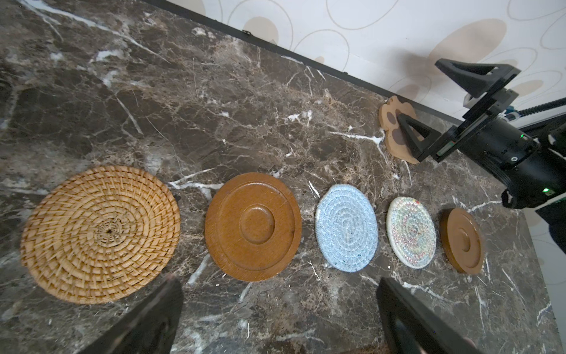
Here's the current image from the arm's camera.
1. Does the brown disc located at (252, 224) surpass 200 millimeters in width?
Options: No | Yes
No
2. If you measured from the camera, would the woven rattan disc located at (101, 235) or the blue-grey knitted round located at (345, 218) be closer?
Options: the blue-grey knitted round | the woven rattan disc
the woven rattan disc
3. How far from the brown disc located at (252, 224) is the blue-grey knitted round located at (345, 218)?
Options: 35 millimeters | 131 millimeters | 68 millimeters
131 millimeters
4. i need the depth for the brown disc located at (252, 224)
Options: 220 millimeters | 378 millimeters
220 millimeters
